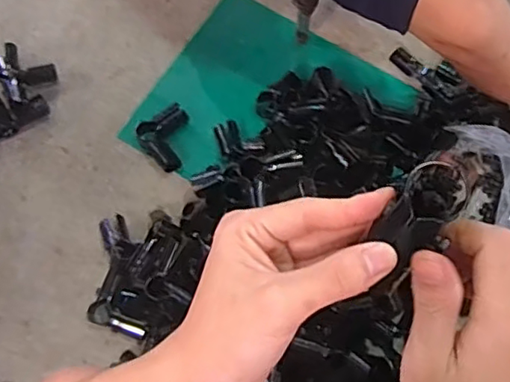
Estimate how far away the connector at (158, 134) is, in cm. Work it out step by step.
Endpoints: (171, 103), (171, 172)
Actual size ≈ 10.1 cm
Size in pixels = 172 − 103 = 69 px
Focal length ≈ 600 px
Depth = focal length × actual size / size in pixels = 600 × 10.1 / 69 = 87.8 cm
